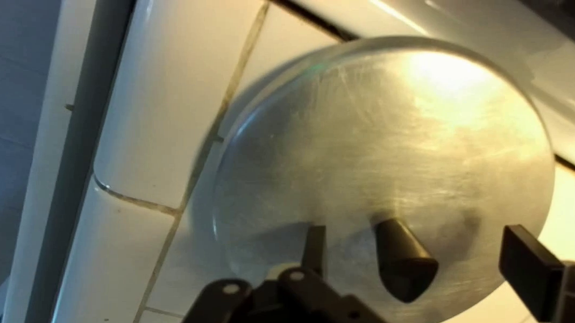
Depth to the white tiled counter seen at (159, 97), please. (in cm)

15.3 cm.

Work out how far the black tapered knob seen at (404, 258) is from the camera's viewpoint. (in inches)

5.7 in.

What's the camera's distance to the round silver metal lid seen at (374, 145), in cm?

15.1 cm.

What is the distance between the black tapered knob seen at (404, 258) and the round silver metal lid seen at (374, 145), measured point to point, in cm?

4.4 cm.

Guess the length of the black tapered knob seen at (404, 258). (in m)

0.032 m.

